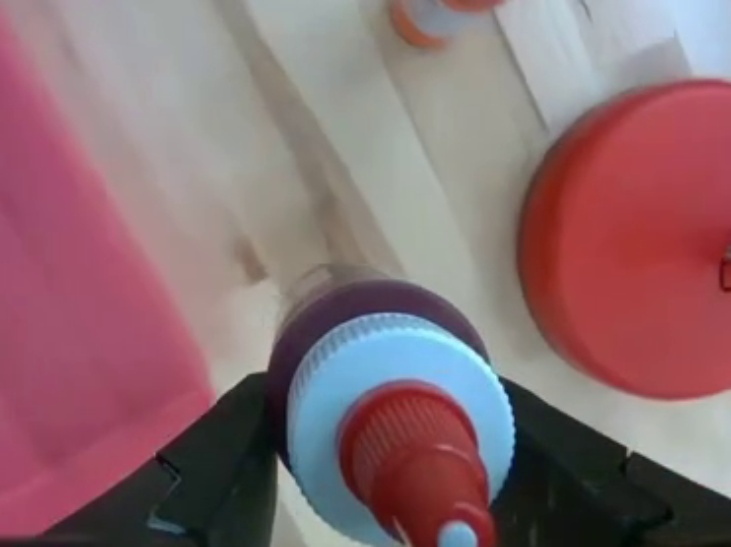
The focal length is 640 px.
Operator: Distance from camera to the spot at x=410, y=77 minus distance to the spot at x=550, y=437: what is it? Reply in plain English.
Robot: 20.9 centimeters.
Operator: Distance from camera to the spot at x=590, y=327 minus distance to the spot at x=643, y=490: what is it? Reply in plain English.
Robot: 22.9 centimeters.
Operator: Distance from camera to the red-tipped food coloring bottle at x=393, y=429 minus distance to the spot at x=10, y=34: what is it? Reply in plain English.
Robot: -18.7 centimeters.
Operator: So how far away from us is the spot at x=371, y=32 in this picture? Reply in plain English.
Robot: The spot at x=371, y=32 sits about 28.6 centimeters away.
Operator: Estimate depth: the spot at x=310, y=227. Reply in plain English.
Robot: 29.2 centimeters from the camera.
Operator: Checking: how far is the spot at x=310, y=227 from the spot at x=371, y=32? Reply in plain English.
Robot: They're about 8.9 centimeters apart.
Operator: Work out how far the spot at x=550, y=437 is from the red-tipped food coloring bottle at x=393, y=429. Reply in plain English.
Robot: roughly 2.3 centimeters
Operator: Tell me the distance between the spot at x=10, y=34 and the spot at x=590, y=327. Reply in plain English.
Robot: It comes to 28.1 centimeters.
